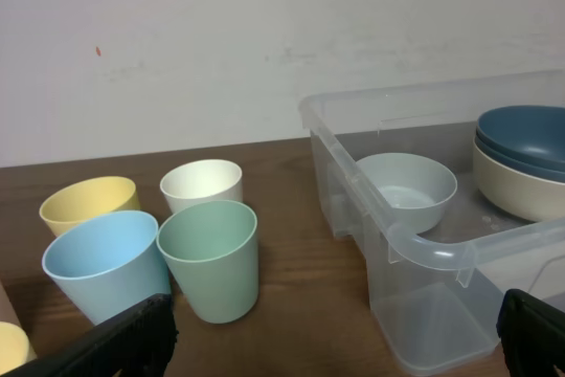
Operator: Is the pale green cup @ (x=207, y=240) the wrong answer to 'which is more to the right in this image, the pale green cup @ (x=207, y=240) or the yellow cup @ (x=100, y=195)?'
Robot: No.
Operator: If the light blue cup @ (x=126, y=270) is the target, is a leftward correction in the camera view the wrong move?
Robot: No.
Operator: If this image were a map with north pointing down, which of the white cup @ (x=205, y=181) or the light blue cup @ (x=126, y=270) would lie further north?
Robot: The light blue cup.
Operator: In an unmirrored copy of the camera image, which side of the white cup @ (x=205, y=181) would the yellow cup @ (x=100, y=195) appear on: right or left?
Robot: Left.
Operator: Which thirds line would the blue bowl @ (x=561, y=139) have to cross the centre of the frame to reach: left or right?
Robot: Left.
